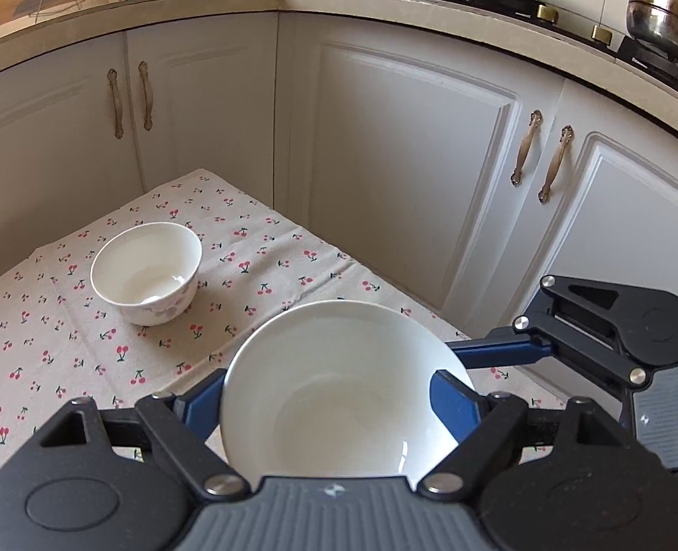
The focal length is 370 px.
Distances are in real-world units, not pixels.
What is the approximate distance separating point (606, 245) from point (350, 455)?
57.7 centimetres

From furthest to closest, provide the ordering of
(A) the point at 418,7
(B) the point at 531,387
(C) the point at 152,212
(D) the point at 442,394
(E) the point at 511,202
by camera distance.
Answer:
1. (E) the point at 511,202
2. (A) the point at 418,7
3. (C) the point at 152,212
4. (B) the point at 531,387
5. (D) the point at 442,394

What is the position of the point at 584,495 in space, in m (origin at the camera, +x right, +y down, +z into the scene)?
(0.044, 0.039, 0.047)

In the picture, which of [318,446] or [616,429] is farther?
[318,446]

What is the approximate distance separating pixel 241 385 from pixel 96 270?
0.819 feet

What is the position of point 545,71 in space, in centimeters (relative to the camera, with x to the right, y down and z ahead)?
(31.5, -31.3, 44.4)

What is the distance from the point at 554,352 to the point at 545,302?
2.5cm

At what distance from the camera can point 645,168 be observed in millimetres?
400

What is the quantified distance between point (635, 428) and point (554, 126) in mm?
535

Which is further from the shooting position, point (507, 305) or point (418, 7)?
point (507, 305)

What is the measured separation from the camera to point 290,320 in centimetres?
15.4

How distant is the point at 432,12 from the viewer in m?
0.467

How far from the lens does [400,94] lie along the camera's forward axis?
648mm

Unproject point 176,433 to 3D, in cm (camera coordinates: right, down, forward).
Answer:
(-3.7, 3.6, 7.4)

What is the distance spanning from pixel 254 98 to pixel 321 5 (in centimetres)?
29.7

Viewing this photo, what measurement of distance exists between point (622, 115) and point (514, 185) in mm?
240

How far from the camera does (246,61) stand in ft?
2.372

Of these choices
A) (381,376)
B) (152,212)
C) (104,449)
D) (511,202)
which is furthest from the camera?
(511,202)

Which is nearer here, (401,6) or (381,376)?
(381,376)

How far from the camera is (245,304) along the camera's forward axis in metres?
0.344

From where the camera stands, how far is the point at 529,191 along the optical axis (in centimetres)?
56.9

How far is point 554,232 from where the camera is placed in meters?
0.567

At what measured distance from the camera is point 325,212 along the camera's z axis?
0.955 metres
